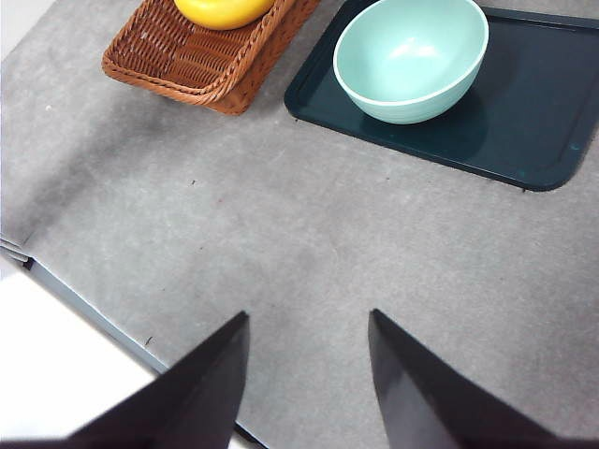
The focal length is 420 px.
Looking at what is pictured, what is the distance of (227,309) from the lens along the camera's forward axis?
35.7cm

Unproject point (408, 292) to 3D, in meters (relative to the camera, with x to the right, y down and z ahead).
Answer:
(0.075, 0.051, 0.314)

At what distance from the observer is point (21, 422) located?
0.379 meters

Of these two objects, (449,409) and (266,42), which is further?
(266,42)

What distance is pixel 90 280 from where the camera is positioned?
42.2cm

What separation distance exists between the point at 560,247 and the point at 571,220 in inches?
0.87

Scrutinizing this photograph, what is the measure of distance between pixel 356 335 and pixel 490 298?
98 mm

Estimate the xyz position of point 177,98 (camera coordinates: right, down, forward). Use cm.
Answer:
(-12.3, -11.8, 40.1)

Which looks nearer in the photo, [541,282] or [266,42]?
[541,282]

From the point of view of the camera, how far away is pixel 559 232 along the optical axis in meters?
0.296

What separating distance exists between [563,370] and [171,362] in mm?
288

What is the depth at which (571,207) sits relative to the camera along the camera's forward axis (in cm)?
30.1

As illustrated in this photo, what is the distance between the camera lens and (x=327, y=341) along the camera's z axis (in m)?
0.318

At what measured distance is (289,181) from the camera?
0.392 metres

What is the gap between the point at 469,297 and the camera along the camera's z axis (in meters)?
0.298

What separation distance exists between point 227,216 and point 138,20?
26.7 cm

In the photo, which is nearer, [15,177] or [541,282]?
[541,282]
